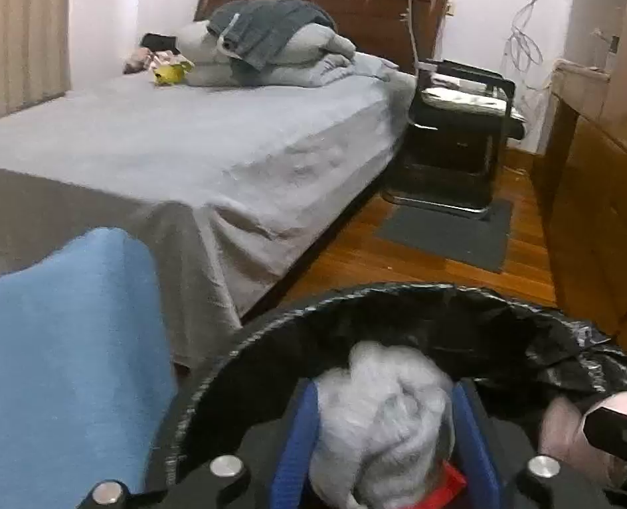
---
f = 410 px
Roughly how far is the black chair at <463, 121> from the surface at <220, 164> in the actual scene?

1108 mm

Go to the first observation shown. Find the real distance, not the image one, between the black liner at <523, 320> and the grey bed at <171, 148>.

779 mm

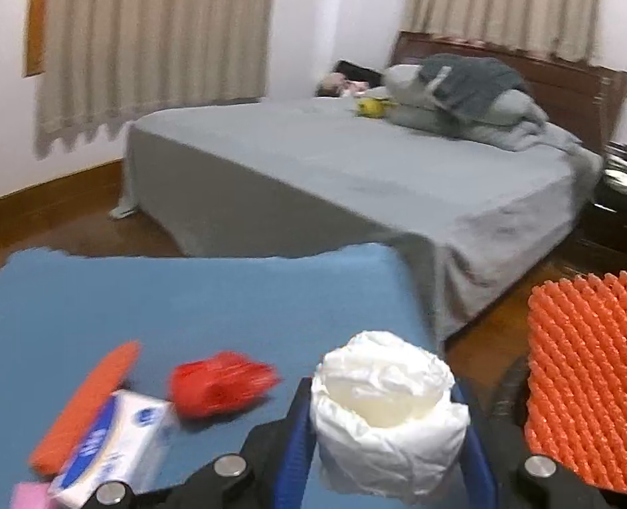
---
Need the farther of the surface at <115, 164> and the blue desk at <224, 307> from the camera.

the surface at <115, 164>

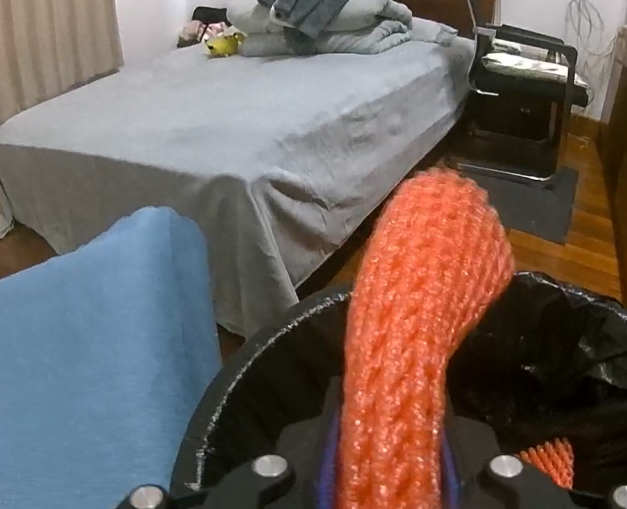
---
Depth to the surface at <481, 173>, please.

1593 mm

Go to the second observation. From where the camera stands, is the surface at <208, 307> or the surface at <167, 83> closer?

the surface at <208, 307>

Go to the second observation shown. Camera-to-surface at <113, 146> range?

2259 mm

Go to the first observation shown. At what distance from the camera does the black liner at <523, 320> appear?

289 mm

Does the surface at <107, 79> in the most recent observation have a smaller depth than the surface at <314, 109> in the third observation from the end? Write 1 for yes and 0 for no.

0

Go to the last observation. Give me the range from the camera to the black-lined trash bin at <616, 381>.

221 mm

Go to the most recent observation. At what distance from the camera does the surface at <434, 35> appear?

1853 mm

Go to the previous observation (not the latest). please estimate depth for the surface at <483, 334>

1201 mm

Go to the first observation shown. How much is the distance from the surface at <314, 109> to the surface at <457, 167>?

1137 mm

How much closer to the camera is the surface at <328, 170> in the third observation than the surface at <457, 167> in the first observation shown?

1170 mm

